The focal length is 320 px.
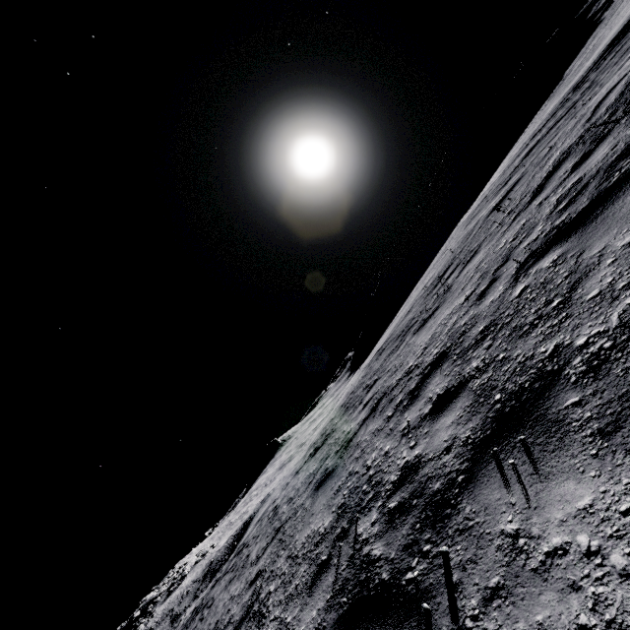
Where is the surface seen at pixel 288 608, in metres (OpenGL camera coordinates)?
(-0.30, -3.35, -3.59)

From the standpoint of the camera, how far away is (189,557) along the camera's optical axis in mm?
41688

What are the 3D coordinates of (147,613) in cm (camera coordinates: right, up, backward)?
(-1745, -3106, -3275)

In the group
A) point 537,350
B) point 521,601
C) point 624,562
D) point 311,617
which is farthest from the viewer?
point 311,617

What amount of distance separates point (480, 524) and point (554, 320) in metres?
1.65

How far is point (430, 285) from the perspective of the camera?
10336 millimetres

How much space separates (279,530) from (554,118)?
15495 mm

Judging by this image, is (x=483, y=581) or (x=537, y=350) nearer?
(x=483, y=581)

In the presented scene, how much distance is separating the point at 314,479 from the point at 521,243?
245 inches

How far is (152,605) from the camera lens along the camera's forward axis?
109 ft

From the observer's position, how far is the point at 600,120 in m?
4.91

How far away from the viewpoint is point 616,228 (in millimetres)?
2596

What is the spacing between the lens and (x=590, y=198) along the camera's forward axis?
3.44 metres

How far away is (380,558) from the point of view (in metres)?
2.60

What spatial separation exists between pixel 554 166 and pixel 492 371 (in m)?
4.85

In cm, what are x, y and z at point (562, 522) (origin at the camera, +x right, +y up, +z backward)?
(115, -96, -146)

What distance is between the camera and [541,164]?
6.73 m

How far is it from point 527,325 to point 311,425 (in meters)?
62.3

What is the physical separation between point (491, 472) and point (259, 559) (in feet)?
23.8

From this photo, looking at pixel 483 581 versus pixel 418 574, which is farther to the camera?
pixel 418 574

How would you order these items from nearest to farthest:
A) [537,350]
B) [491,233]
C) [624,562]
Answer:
[624,562]
[537,350]
[491,233]

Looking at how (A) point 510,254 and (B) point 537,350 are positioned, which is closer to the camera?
(B) point 537,350

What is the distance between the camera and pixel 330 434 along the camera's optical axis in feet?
32.2
